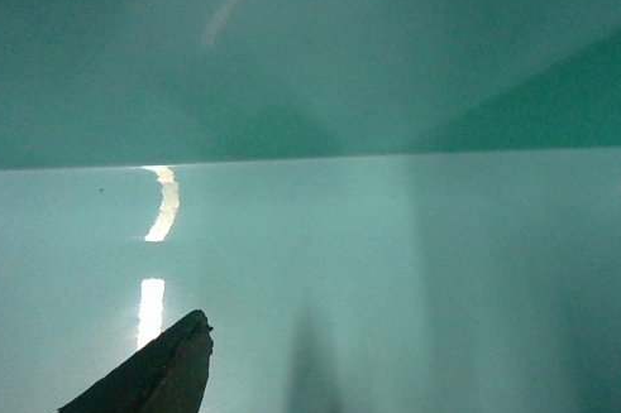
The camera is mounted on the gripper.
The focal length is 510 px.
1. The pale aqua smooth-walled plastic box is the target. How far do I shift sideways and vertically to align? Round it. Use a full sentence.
The end effector points straight at the pale aqua smooth-walled plastic box after shifting 2 inches right and 2 inches up.
